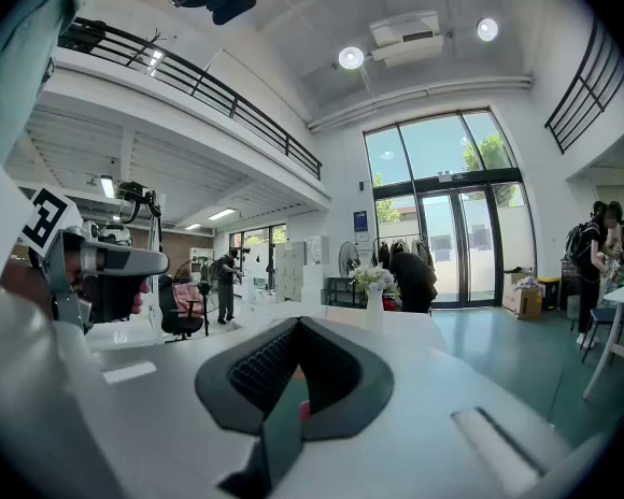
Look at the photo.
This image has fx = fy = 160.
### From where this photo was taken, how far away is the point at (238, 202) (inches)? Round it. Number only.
151

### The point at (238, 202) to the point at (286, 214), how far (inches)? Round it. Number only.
54

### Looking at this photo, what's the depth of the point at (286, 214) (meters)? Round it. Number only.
4.49

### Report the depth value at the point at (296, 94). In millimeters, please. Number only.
2986

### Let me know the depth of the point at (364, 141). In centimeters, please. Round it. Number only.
343

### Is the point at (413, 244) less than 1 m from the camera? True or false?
False

